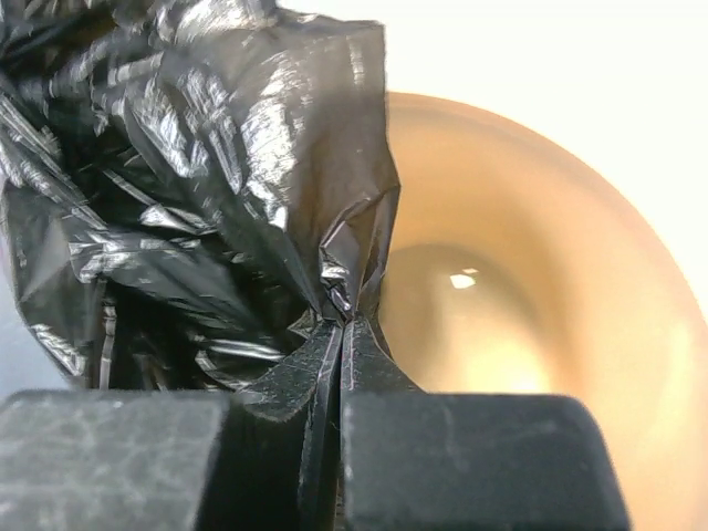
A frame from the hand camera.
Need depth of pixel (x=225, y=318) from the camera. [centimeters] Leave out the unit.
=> 16.9
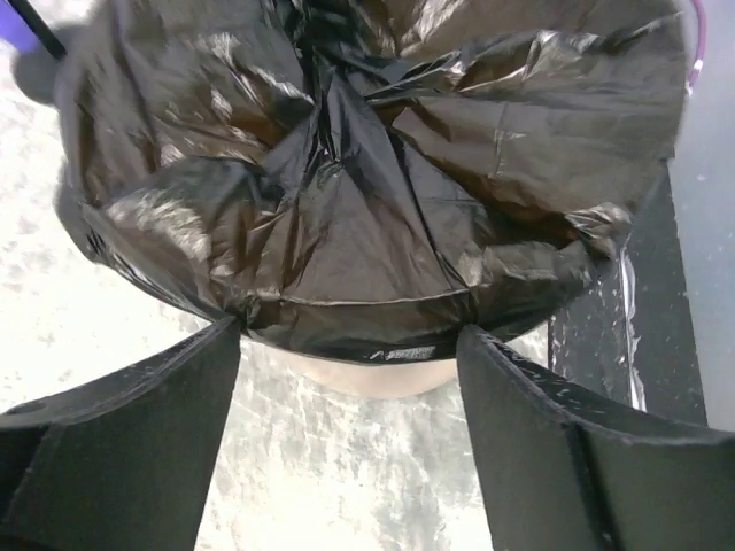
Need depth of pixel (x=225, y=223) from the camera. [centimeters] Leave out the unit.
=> 13.8
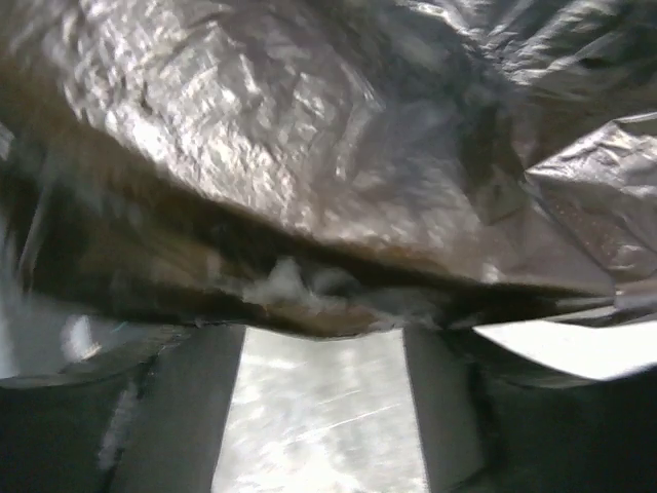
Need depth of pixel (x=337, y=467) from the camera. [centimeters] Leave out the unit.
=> 34.5
